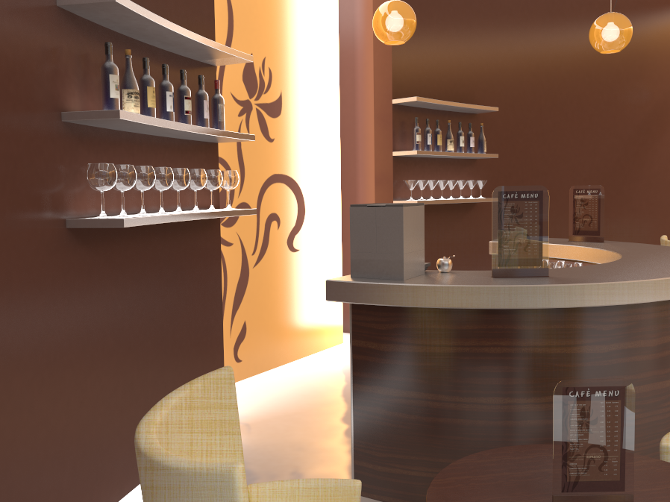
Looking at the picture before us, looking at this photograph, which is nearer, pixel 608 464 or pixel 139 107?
pixel 608 464

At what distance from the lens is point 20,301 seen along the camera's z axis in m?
2.32

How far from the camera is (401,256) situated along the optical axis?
2960 mm

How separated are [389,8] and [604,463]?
3390 millimetres

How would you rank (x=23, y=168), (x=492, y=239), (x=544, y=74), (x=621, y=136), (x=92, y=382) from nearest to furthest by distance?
1. (x=23, y=168)
2. (x=92, y=382)
3. (x=492, y=239)
4. (x=544, y=74)
5. (x=621, y=136)

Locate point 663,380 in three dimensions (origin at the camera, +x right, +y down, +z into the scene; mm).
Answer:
(1492, 585, 3052)

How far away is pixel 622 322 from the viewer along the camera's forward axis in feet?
9.57

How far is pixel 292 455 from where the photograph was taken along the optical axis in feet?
12.5

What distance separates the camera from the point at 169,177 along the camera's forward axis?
3.09 metres

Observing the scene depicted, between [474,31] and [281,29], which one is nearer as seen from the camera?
[281,29]

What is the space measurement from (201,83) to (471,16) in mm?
3835

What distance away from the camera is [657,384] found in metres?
3.03

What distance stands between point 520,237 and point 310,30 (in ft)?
11.9

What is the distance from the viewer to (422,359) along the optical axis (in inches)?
115

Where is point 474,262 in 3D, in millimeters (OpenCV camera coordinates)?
(1399, 111, 6659)

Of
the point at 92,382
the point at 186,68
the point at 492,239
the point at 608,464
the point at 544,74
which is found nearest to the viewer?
the point at 608,464

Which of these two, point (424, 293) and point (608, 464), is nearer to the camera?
point (608, 464)

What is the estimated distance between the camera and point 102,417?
2895 millimetres

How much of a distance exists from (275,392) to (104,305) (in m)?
2.31

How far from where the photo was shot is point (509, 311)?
2835 millimetres

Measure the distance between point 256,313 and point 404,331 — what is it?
2.69 m

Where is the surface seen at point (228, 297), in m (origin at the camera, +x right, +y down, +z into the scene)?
(-0.83, 0.36, 5.15)

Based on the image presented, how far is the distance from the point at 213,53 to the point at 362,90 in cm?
340
